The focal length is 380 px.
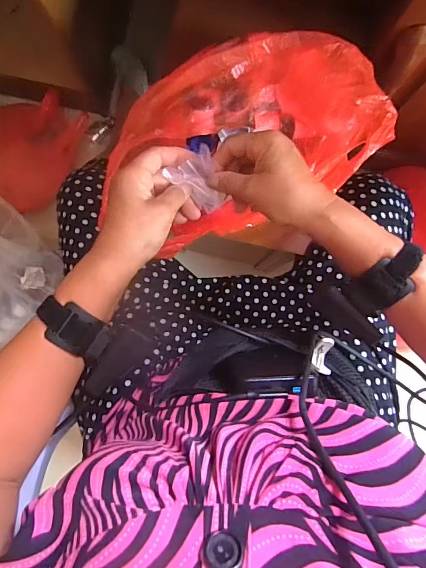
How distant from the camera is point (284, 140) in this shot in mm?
343

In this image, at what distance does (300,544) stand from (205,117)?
17.45 inches

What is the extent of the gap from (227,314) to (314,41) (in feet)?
1.143

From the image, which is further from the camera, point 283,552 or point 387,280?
point 387,280

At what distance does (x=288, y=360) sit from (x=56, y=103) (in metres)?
0.820

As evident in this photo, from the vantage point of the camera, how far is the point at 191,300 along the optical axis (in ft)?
1.743

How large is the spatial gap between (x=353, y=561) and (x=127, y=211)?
11.59 inches

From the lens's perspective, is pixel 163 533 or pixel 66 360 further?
pixel 66 360

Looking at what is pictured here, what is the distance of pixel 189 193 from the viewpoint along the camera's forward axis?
1.316 feet

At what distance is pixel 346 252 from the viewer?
1.099ft

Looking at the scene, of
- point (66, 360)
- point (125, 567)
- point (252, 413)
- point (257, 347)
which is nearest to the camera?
point (125, 567)

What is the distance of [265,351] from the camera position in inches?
15.13

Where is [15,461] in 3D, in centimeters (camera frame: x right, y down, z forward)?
(-15.8, 14.2, 30.7)

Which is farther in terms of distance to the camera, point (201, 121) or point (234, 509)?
point (201, 121)

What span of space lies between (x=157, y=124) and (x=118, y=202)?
201 millimetres

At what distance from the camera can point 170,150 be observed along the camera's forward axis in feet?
1.242

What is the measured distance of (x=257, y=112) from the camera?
47.2cm

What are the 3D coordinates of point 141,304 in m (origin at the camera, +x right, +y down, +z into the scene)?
(-0.092, 0.026, 0.495)

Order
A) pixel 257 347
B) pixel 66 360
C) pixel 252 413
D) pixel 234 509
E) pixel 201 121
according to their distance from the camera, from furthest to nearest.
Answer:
1. pixel 201 121
2. pixel 257 347
3. pixel 66 360
4. pixel 252 413
5. pixel 234 509

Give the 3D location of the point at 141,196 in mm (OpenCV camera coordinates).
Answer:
(-66, -81, 353)

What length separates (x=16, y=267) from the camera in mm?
734

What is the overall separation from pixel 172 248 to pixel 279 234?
153 millimetres

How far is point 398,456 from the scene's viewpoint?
0.239 metres
